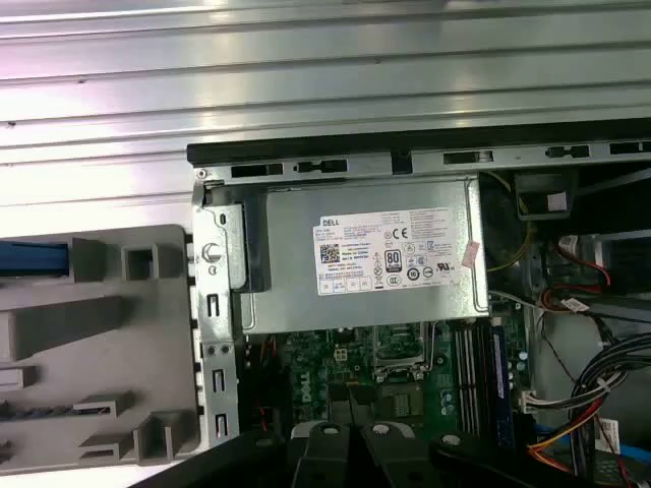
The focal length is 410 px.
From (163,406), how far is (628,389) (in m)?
0.439

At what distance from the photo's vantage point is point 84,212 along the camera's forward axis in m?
0.378

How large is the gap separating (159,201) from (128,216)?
31 mm

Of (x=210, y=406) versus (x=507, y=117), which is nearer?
(x=210, y=406)

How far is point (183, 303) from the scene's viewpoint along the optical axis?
37.0 cm

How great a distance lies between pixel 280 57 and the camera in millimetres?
388

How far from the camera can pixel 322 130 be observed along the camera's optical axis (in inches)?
15.20

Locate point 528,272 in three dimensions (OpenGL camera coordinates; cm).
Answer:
(18.5, -2.2, -36.2)

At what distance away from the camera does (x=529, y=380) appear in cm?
35.6

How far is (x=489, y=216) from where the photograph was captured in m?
0.374

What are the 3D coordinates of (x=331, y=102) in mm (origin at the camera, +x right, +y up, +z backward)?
(8, 141, -387)

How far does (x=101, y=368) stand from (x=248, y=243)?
250mm

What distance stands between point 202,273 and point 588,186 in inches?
10.91

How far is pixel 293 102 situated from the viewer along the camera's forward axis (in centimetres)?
38.7

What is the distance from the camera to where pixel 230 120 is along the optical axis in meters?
0.384

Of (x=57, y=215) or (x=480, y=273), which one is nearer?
(x=480, y=273)

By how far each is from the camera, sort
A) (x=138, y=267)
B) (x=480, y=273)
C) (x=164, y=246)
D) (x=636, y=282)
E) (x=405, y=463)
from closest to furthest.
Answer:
1. (x=405, y=463)
2. (x=480, y=273)
3. (x=636, y=282)
4. (x=138, y=267)
5. (x=164, y=246)
